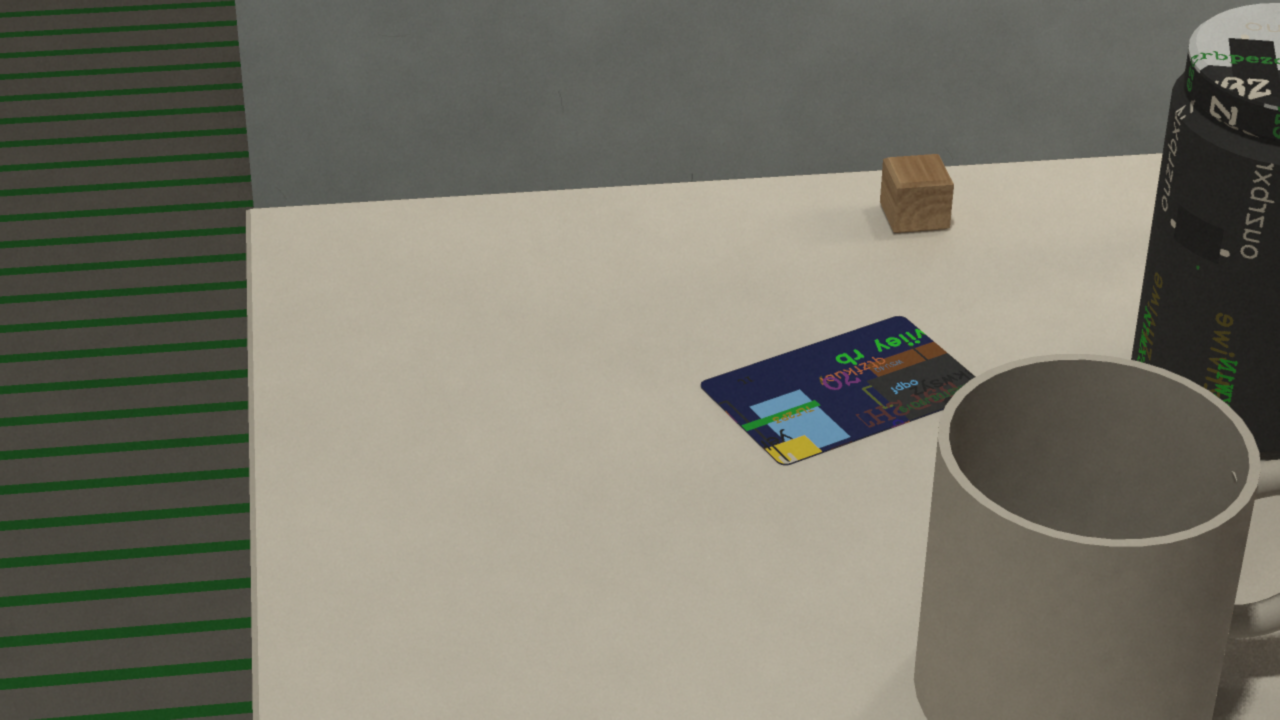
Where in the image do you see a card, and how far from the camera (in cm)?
[839,389], 85.7 cm

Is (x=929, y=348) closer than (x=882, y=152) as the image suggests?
Yes

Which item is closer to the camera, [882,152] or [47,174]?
[882,152]

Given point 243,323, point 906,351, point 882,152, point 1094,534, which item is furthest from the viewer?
point 243,323

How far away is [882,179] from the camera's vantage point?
0.95 meters

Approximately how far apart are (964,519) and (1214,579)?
69 millimetres

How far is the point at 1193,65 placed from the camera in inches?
30.69

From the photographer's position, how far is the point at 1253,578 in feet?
2.55

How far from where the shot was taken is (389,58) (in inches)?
51.99

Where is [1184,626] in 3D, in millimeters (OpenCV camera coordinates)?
(147, 72, 673)

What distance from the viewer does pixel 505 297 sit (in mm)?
902

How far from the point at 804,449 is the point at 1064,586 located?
181mm

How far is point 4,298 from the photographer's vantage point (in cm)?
224.3

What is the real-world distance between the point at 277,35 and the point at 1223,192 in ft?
2.15

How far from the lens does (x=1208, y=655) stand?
689 millimetres

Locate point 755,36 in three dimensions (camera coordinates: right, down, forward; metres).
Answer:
(0.062, -0.174, 1.343)

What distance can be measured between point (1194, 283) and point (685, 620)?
0.20 meters

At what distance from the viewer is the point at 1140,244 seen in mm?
937
